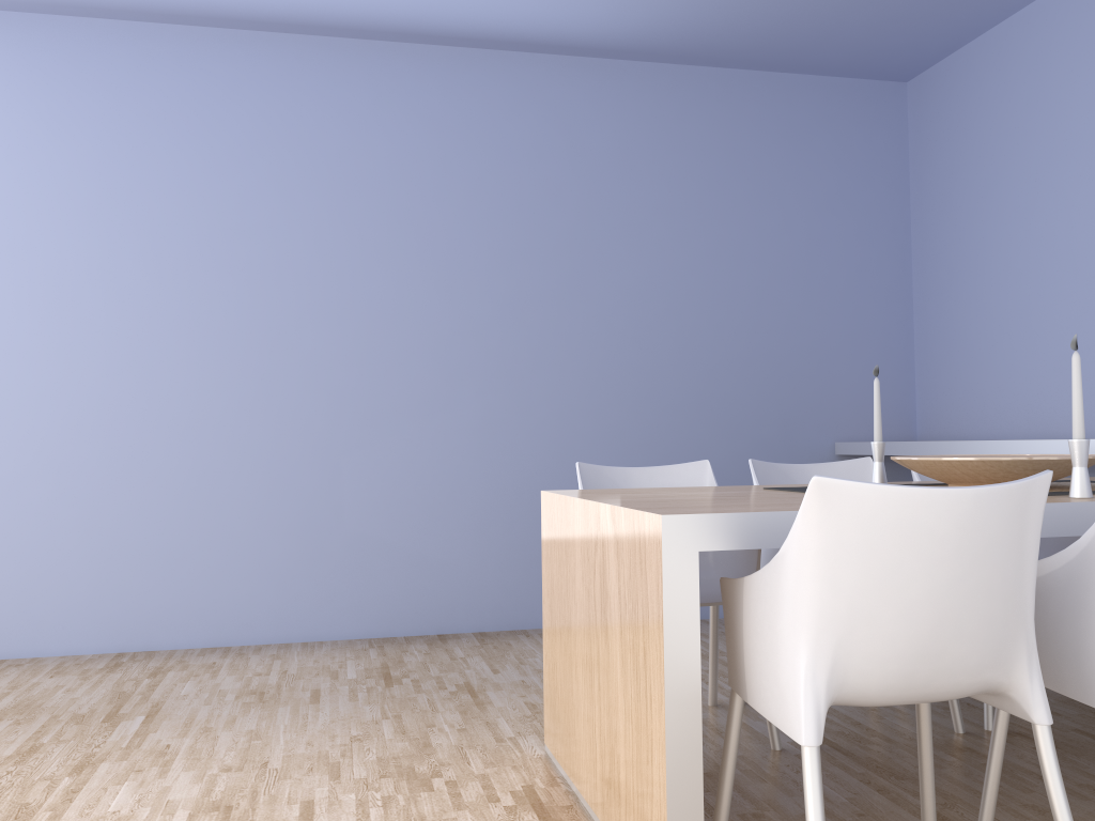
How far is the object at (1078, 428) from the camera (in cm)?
201.1
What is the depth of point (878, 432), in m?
2.729
